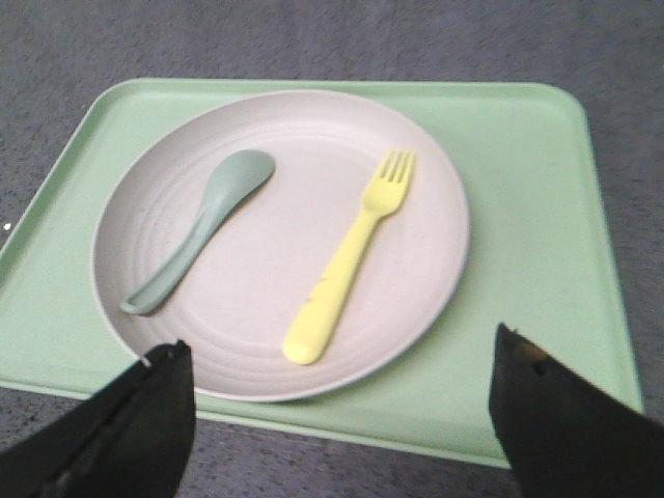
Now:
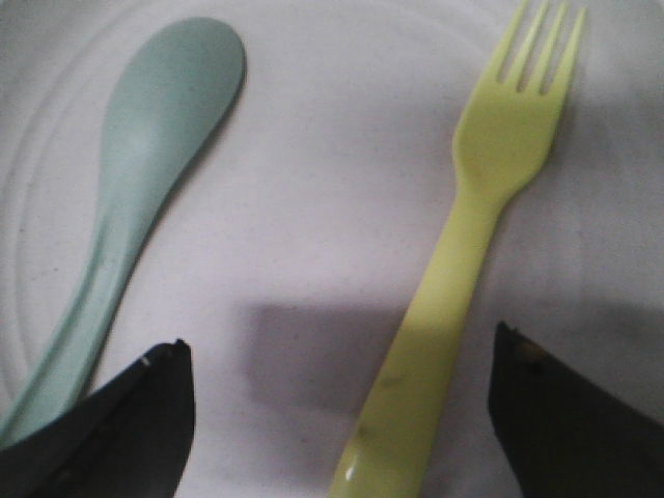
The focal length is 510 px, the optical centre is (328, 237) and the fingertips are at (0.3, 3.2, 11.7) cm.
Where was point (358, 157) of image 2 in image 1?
[320, 203]
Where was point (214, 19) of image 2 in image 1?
[262, 151]
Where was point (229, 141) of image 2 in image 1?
[262, 194]
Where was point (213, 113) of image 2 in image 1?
[258, 179]
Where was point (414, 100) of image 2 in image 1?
[347, 184]
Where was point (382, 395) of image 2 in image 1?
[319, 285]
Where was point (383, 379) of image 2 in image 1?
[320, 280]
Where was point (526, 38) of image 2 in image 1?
[392, 162]
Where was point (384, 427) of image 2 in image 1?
[318, 297]
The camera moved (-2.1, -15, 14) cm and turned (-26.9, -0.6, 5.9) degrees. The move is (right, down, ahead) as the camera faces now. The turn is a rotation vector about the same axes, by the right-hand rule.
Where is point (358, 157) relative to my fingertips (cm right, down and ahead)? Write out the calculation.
In image 1: (320, 203)
Lens distortion: small
With the camera's turn undone = (320, 203) rotated by (26.9, 0.6, -5.9) degrees = (307, -64)
Disparity in y = -64 - 157 = -221 px
Pixels from centre = -64 - 237 = -301 px
Depth = (focal length * move down - pixels from centre * move ahead) / disparity = (510 * (-15) - (-301) * 14) / (-221) = (-7650 - (-4214)) / (-221) = -3436 / (-221) = 15.5 cm
Right of the camera = (x - centre x) * depth / focal length = (358 - 328) * 15.5 / 510 = 0.9 cm
Down from the camera = (y - centre y) * depth / focal length = (157 - 237) * 15.5 / 510 = -2.4 cm
From the fingertips = (right, down, depth) - fingertips = (0.9, -2.4, 15.5) - (0.3, 3.2, 11.7) = (0.6, -5.6, 3.8) cm
Would the fingertips close on that exact spot? no
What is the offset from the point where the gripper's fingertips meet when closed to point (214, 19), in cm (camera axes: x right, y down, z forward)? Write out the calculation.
In image 1: (262, 151)
Lens distortion: small
With the camera's turn undone = (262, 151) rotated by (26.9, 0.6, -5.9) degrees = (229, -129)
Disparity in y = -129 - 19 = -148 px
Pixels from centre = -129 - 237 = -366 px
Depth = (focal length * move down - pixels from centre * move ahead) / disparity = (510 * (-15) - (-366) * 14) / (-148) = (-7650 - (-5124)) / (-148) = -2526 / (-148) = 17.1 cm
Right of the camera = (x - centre x) * depth / focal length = (214 - 328) * 17.1 / 510 = -3.8 cm
Down from the camera = (y - centre y) * depth / focal length = (19 - 237) * 17.1 / 510 = -7.3 cm
From the fingertips = (right, down, depth) - fingertips = (-3.8, -7.3, 17.1) - (0.3, 3.2, 11.7) = (-4.1, -10.5, 5.4) cm
Would the fingertips close on that exact spot? no
